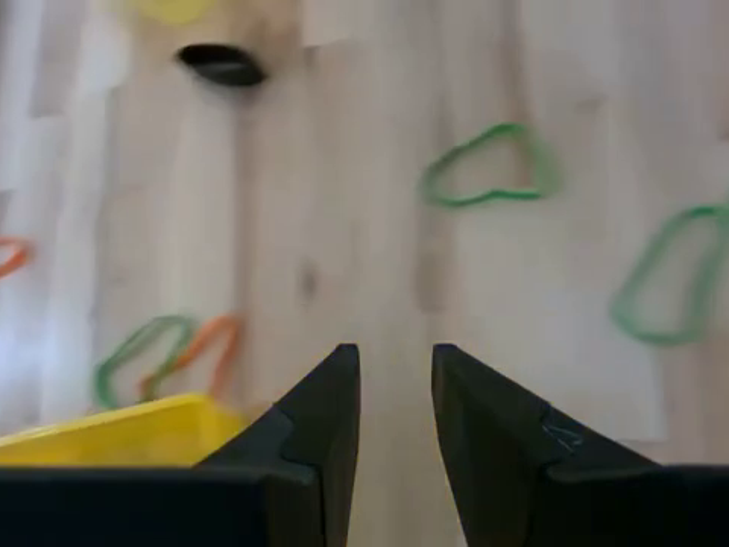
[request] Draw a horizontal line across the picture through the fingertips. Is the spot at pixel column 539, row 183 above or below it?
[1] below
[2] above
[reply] 2
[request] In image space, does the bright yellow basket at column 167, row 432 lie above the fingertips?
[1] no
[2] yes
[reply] 1
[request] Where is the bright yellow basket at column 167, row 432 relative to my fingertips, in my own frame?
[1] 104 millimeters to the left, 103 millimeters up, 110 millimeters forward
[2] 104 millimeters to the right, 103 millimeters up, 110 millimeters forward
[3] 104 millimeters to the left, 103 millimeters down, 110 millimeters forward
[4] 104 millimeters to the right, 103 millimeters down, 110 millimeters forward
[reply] 3
